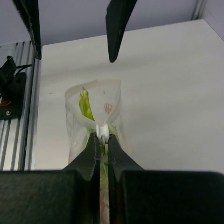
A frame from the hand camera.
farther-by the point at x=55, y=64 vs the white zipper @ x=103, y=129 ... 549 mm.
the point at x=186, y=138 camera range ... 481 mm.
distance the white zipper @ x=103, y=129 to the point at x=154, y=57 ... 604 mm.
measured distance the point at x=179, y=126 to the point at x=138, y=9 ... 544 mm.
the point at x=160, y=157 observed depth ... 456 mm.
depth at the point at x=138, y=9 ... 769 mm.
estimated 3D distance, the point at x=192, y=32 to the point at x=55, y=64 ... 566 mm.
measured depth of the point at x=179, y=126 ... 504 mm.
